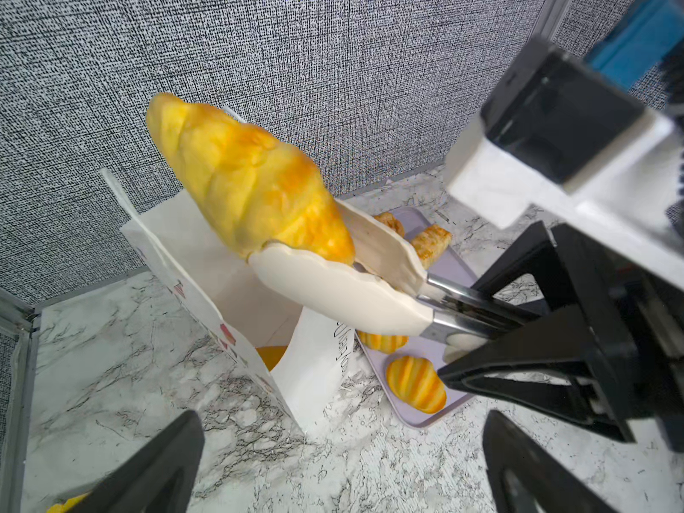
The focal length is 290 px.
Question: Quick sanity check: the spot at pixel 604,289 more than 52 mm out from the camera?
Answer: yes

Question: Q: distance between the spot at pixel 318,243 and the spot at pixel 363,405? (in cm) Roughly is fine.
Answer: About 38 cm apart.

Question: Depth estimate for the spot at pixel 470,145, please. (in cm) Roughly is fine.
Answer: Its depth is about 10 cm.

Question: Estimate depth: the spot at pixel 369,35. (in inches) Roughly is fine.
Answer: Roughly 21 in from the viewpoint.

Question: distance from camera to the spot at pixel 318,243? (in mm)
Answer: It's 138 mm away.

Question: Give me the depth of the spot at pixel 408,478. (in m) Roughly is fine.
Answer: 0.39 m from the camera.

